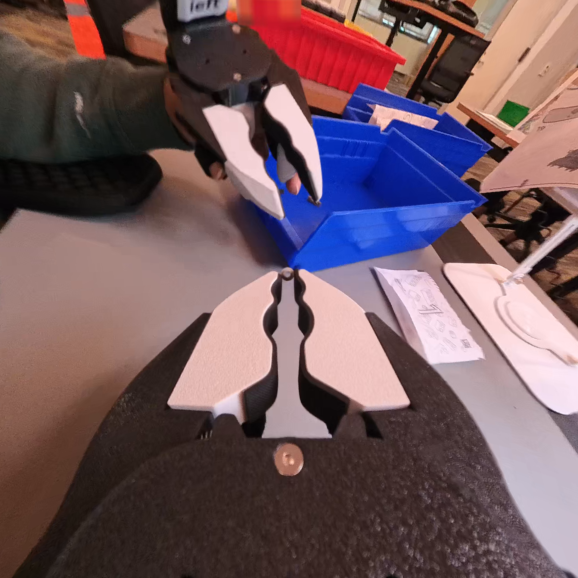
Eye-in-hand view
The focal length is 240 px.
distance pixel (164, 286) to the blue bin @ (391, 237): 28 centimeters
further back: pixel (45, 256) or the blue bin @ (391, 237): The blue bin @ (391, 237)
distance between pixel (551, 552) and pixel (45, 256): 50 centimeters
distance camera to pixel (462, 120): 393 centimeters
farther target (pixel (457, 76), pixel (551, 552)): Pixel (457, 76)
depth of pixel (562, 142): 27 centimeters
distance camera to pixel (394, 258): 37 centimeters
pixel (164, 286) distance from lens: 24 centimeters
